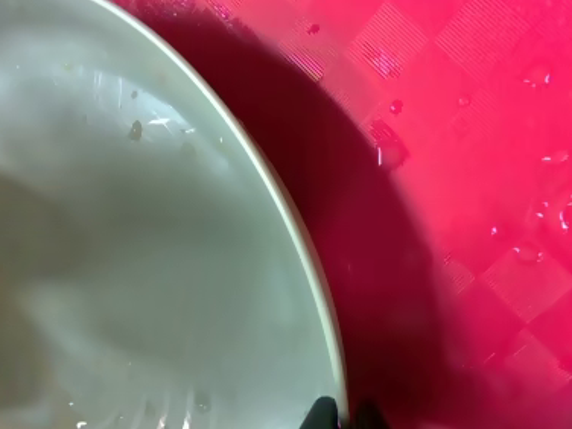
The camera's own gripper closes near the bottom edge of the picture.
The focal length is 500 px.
Whether the glossy round plate @ 128,356 is to the gripper's right. Reply YES or NO.
NO

Determine the axial distance between the fingertips and the glossy round plate @ 128,356. No need to be exact.
Around 27 mm to go.

